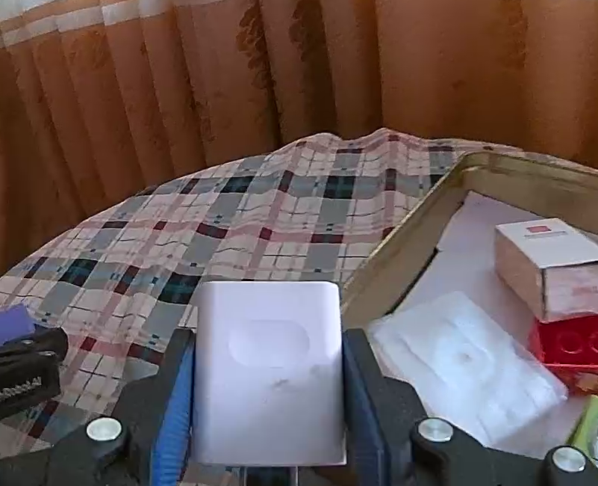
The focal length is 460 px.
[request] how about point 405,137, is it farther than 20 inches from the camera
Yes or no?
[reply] No
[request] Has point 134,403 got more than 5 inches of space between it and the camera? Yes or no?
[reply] No
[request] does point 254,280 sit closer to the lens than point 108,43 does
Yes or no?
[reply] Yes
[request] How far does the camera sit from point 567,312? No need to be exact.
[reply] Close to 7 inches.
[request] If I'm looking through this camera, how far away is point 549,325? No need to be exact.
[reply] 7 inches, roughly.
